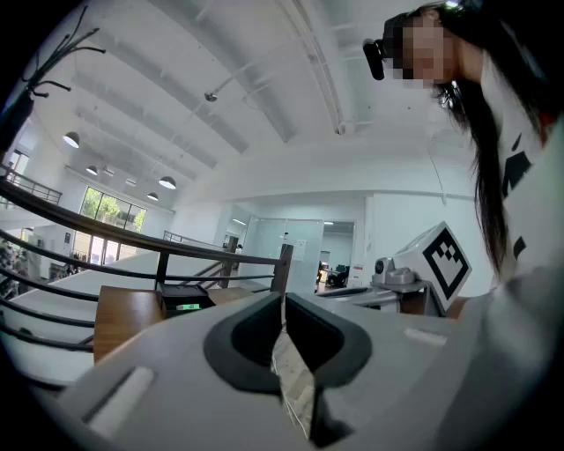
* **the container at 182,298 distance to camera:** 495 mm
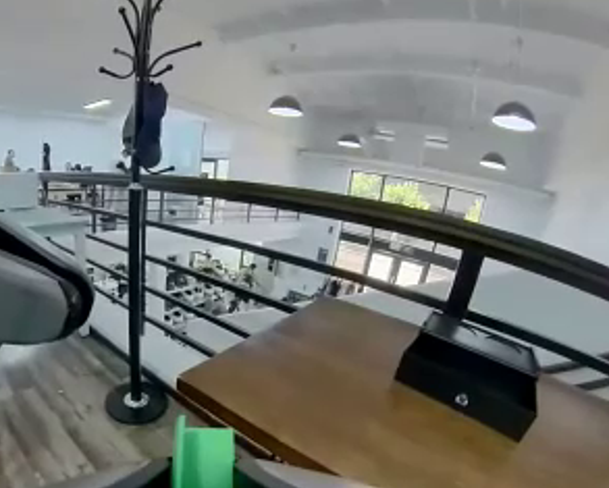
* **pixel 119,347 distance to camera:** 1476 mm
